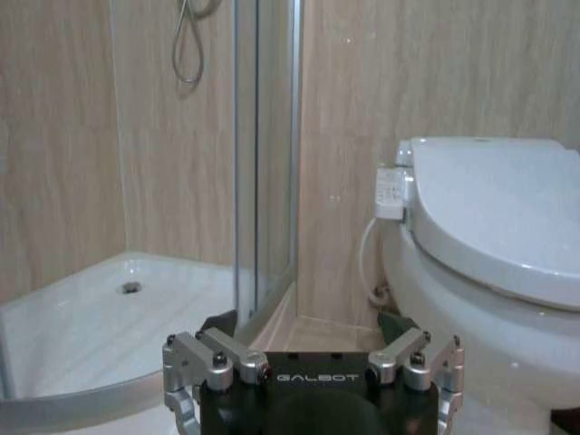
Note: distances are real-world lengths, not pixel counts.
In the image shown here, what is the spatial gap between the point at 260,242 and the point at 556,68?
971 mm

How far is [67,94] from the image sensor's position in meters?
1.10

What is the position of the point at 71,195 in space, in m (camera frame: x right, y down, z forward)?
(-0.862, -0.078, 1.133)

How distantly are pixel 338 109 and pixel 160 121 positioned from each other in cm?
72.8

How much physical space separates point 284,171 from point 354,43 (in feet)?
1.34

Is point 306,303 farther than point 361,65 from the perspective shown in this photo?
Yes

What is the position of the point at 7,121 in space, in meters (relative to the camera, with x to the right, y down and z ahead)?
(-0.908, -0.239, 0.931)

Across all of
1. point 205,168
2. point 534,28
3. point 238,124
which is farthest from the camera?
point 205,168

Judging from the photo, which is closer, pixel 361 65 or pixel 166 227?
pixel 361 65

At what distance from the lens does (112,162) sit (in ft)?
4.23

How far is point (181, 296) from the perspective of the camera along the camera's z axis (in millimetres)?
1158

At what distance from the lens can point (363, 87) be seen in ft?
3.34

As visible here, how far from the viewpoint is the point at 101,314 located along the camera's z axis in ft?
3.38

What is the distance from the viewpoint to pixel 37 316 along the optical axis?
0.95 metres

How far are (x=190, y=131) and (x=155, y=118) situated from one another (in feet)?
0.56

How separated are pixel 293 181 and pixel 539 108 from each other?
0.81 metres

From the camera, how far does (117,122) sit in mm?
1278

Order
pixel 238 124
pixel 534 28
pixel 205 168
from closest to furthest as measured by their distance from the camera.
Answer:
pixel 238 124 < pixel 534 28 < pixel 205 168

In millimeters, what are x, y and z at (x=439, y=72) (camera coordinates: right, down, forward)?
(479, -368, 955)

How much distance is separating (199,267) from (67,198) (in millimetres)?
533

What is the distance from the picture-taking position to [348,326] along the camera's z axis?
46.17 inches

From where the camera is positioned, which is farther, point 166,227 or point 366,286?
point 166,227

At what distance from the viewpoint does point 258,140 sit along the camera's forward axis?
2.769 ft
